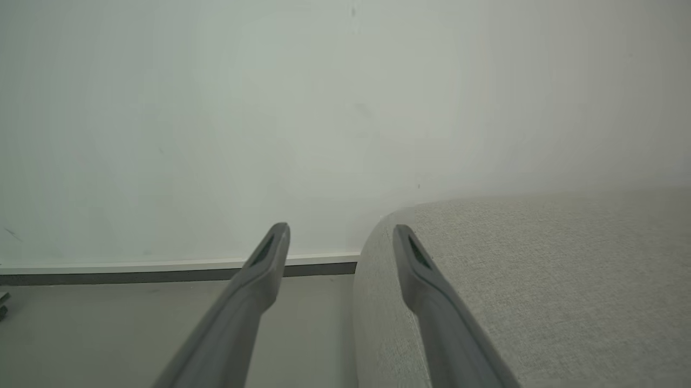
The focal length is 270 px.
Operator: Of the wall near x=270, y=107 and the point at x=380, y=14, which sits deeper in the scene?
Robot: That's the wall near x=270, y=107.
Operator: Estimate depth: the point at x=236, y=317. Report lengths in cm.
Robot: Around 6.9 cm.
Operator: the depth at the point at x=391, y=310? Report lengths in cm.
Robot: It's 25.6 cm away.
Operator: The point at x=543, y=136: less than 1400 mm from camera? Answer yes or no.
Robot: yes
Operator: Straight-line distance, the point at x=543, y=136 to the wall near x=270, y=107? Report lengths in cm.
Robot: That's roughly 58.3 cm.
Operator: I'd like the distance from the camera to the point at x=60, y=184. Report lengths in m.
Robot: Somewhere near 0.559 m.
